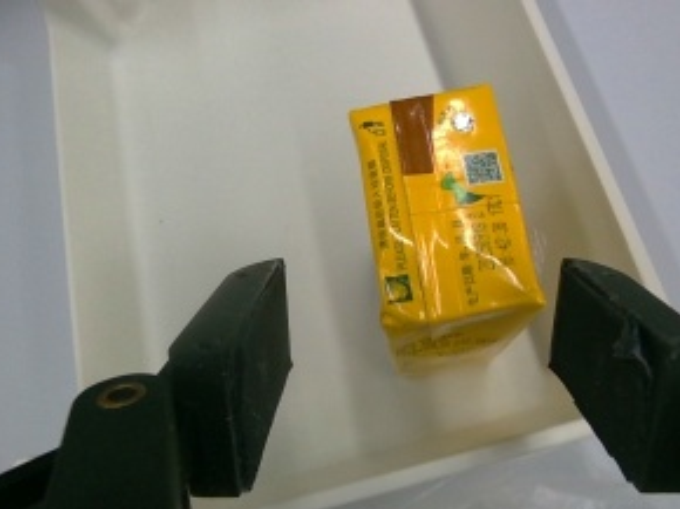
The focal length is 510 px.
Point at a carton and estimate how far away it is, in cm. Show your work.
Position in the image: (449, 221)
Endpoints: (371, 244), (521, 206)
Span in pixels = √((521 − 371)² + (244 − 206)²) = 155 px
Actual span ≈ 3.9 cm
Depth = focal length × actual span / span in pixels = 510 × 3.9 / 155 = 12.8 cm
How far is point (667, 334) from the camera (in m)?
0.072
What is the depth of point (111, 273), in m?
0.234
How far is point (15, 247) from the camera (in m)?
0.256
